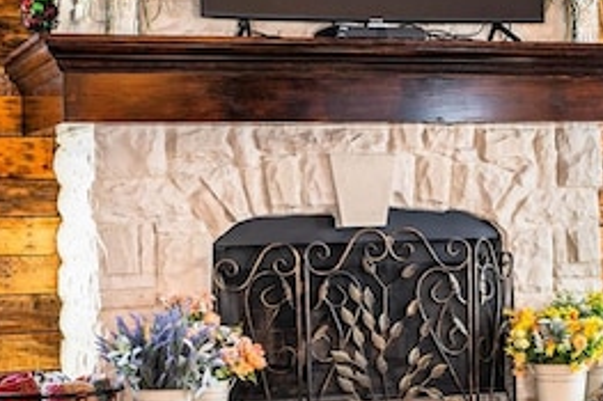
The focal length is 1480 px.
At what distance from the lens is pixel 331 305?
5360 millimetres

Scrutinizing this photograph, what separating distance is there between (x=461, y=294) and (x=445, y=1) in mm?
1094

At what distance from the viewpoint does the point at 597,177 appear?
5766mm

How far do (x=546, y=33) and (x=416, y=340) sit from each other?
1287 mm

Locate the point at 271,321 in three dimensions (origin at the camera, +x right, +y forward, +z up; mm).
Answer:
(-107, 5316, -436)

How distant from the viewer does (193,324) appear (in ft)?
16.0

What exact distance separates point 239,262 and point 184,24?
87 centimetres

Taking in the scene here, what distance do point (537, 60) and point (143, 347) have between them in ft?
5.79

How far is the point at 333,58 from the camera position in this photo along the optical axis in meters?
5.09

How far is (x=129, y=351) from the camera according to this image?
4846mm

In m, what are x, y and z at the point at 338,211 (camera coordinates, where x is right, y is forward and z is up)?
(0.13, 5.35, -0.04)

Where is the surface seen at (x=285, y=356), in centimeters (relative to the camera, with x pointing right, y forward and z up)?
(-6, 532, -56)

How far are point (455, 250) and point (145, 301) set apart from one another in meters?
1.21

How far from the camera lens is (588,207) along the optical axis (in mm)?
5743

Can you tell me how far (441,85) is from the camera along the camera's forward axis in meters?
5.27

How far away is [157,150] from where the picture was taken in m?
5.14

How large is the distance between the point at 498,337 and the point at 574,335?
330 mm

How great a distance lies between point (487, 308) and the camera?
5.59 m
